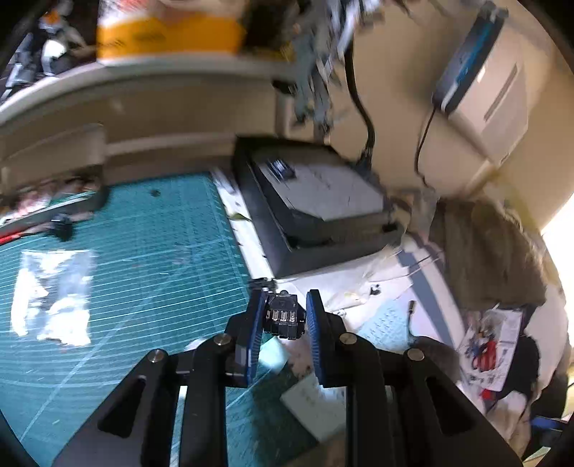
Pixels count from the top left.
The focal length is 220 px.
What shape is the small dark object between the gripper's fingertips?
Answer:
Roughly round
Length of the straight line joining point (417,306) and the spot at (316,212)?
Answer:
Approximately 15.8 cm
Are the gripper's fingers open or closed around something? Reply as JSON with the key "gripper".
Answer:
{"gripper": "closed around something"}
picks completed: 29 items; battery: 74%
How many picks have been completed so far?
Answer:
29 items have been picked so far.
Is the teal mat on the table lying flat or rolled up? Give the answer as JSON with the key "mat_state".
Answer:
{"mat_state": "lying flat"}
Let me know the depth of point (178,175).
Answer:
Approximately 23.1 cm
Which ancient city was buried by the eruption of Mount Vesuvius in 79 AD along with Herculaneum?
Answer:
Pompeii was buried along with Herculaneum.
